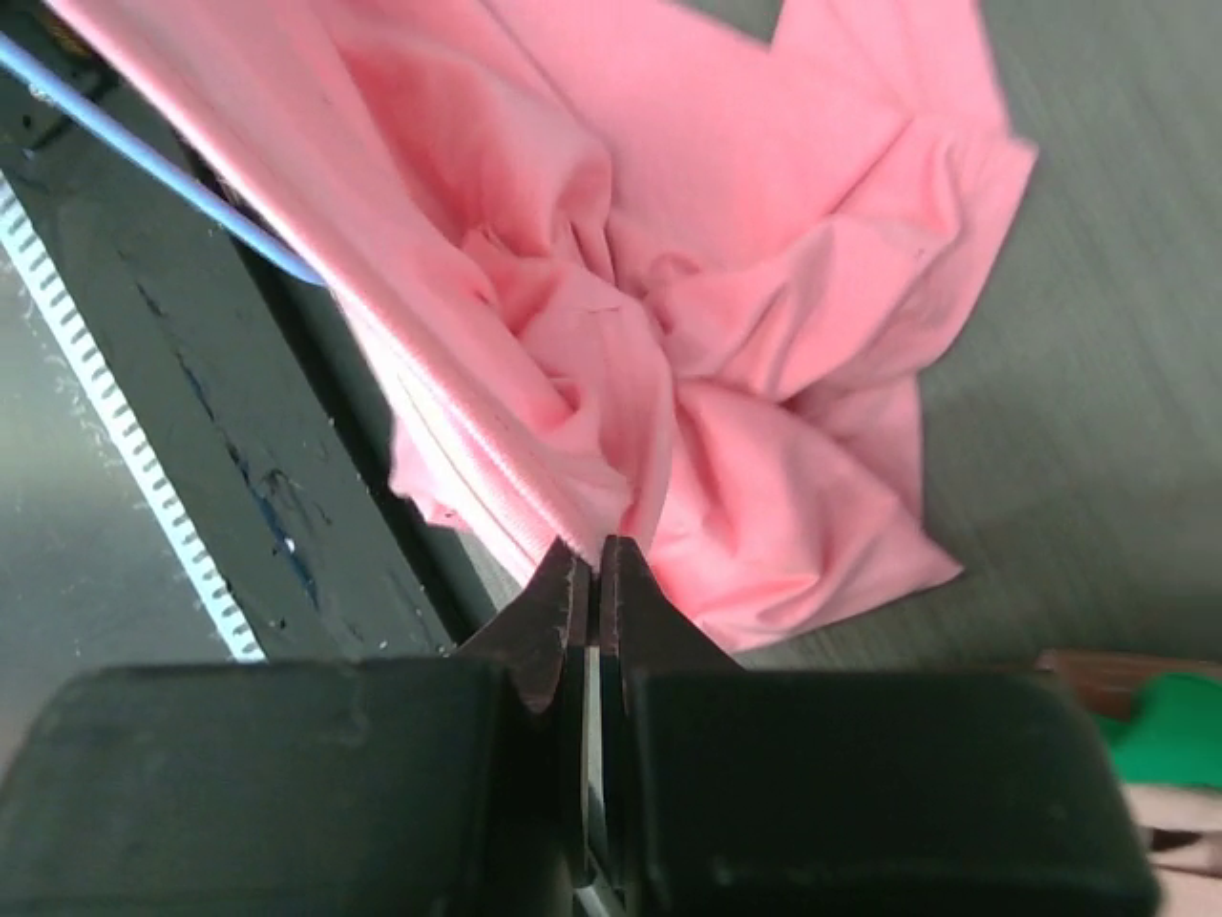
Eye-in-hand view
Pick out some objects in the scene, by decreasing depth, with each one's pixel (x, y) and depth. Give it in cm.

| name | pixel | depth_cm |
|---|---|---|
| white ruler | [20, 239] | 39.0 |
| green object | [1175, 734] | 14.7 |

